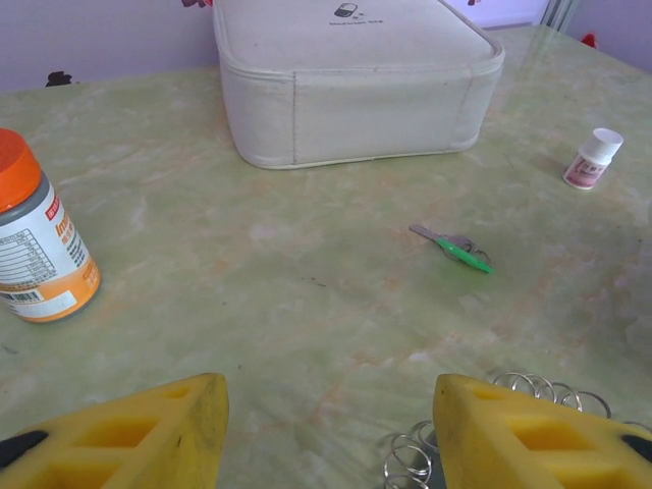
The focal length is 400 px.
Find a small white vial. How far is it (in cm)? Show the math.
Location: (594, 157)
Edge pixels: (578, 149), (606, 166)
Size in pixels = sqrt((606 - 578)^2 + (166 - 149)^2) = 33 px
True size: about 2.7 cm
Depth = focal length * true size / size in pixels = 400 * 2.7 / 33 = 32.7 cm
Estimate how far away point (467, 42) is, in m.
0.367
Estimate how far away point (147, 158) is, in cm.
36.8
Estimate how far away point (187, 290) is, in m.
0.272
